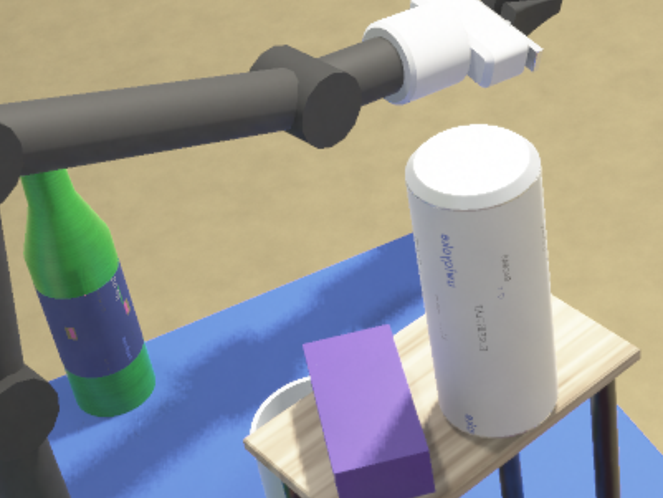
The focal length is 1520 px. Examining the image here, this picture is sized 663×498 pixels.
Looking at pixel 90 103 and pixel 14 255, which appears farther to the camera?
pixel 14 255

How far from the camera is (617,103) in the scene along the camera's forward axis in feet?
8.60

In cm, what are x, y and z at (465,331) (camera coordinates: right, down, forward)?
(5.4, 3.3, 61.4)

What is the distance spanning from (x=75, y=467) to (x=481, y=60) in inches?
15.69

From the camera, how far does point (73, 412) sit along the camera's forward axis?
1.11m

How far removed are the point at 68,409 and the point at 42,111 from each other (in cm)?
34.6

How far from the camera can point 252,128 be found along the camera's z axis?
3.094ft

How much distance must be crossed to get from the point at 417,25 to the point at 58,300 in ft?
1.00

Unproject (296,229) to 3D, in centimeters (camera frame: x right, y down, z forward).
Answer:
(-5.7, -3.3, 248.8)

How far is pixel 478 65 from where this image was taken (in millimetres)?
1039

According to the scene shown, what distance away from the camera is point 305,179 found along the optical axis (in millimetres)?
2588

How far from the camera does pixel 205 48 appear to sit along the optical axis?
2.96m

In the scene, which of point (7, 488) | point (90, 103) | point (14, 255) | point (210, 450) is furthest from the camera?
point (14, 255)

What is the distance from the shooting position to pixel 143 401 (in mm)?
1105

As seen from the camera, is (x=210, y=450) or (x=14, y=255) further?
(x=14, y=255)

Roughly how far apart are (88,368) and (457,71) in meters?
0.33

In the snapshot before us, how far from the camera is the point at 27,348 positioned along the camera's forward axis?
2362mm
